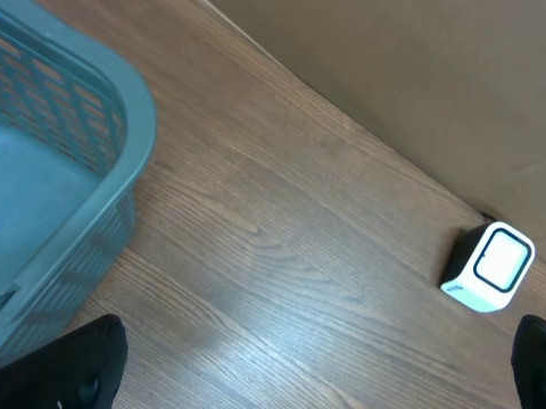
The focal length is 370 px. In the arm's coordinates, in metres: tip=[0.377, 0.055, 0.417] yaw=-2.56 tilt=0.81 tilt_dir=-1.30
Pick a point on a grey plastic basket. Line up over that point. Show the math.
Grey plastic basket: pixel (52, 108)
Spot straight below the gripper: (209, 323)
Error right in the image ≈ -0.174 m
Error up in the image ≈ 0.194 m
Image right, in the arm's axes = (cos(yaw), sin(yaw)) = (cos(-2.56), sin(-2.56)) = (-0.836, -0.549)
Image up, in the arm's axes = (-sin(yaw), cos(yaw)) = (0.549, -0.836)
Move = error right × image right + error up × image up = -0.174 × (-0.836, -0.549) + 0.194 × (0.549, -0.836) = (0.252, -0.067) m
Target = tip + move = (0.377, 0.055) + (0.252, -0.067) = (0.629, -0.012) m
Distance to move = √(0.252² + (-0.067)²) = 0.261 m
Already lined up (within 0.02 m)? 0.261 ≥ 0.02, so no
